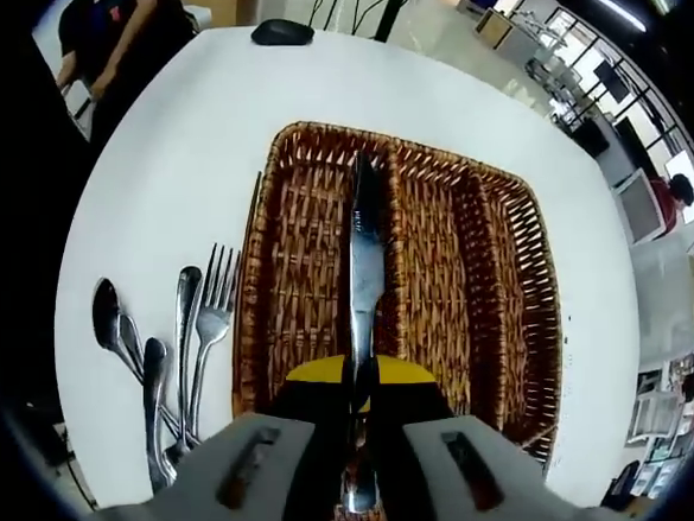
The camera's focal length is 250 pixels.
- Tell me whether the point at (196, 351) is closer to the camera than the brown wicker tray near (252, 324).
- no
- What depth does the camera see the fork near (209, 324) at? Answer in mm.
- 157 millimeters
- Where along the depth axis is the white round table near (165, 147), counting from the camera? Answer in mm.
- 184 millimeters
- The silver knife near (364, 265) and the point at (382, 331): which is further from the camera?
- the point at (382, 331)
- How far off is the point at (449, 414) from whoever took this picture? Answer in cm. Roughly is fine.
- 7 centimeters
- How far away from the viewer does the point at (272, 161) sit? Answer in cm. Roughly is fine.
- 15 centimeters
